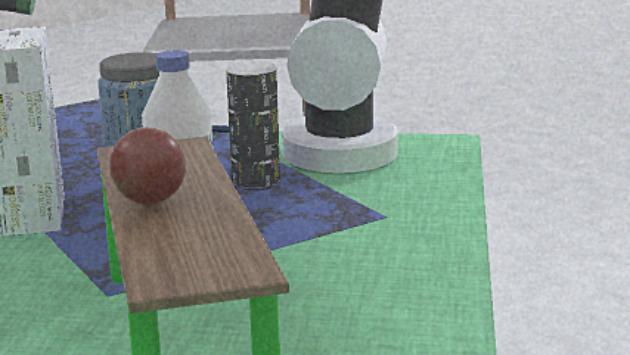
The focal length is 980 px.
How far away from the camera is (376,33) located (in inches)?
43.09

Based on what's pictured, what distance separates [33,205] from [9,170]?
43 millimetres

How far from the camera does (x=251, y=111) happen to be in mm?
1020

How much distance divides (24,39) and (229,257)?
0.413 metres

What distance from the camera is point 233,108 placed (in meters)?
1.027

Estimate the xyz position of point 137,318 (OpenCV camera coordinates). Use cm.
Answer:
(-11.0, 8.8, 60.5)

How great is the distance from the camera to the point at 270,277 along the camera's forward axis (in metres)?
0.606

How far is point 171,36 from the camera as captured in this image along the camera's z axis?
253.3 centimetres

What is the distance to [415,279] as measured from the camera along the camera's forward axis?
85.9 centimetres

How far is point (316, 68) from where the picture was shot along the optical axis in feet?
3.499

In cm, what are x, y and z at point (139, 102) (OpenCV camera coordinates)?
(-17.7, -7.6, 97.8)

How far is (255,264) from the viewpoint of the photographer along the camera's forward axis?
24.55 inches

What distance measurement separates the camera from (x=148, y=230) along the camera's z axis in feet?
2.215

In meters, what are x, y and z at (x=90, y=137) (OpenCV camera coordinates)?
(-0.287, -0.051, 1.239)
